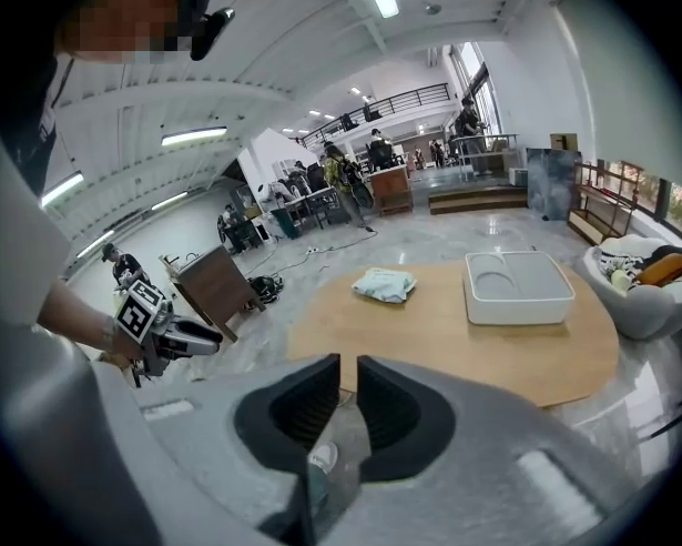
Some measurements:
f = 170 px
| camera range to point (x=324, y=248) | 2.589 meters |
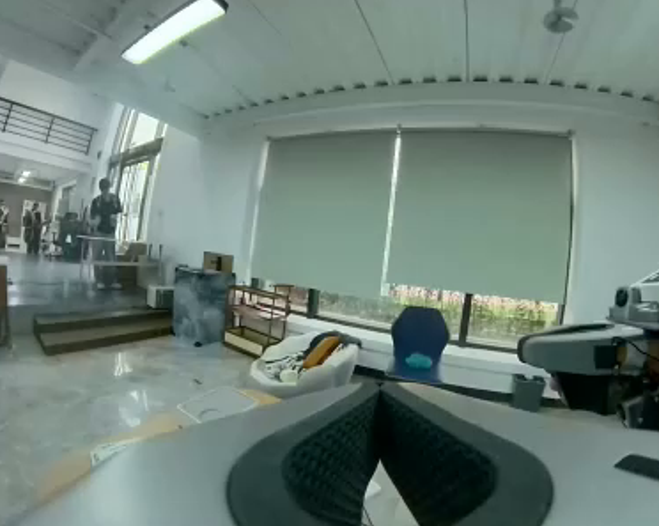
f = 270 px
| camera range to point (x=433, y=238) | 2.486 meters |
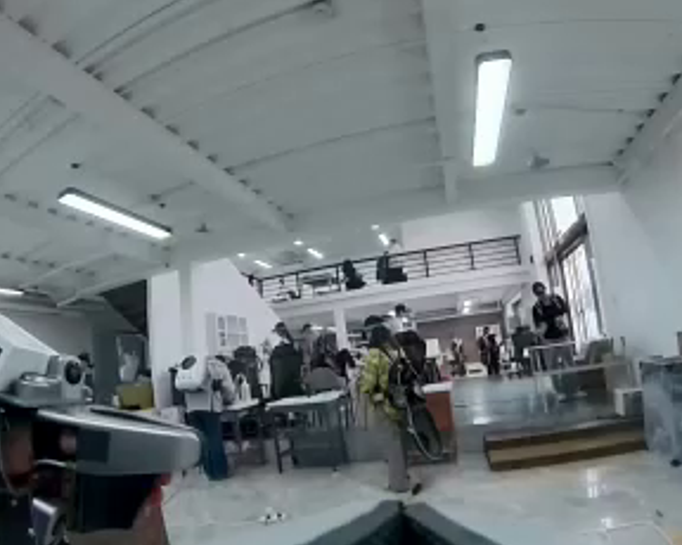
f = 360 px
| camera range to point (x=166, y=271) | 4.885 meters |
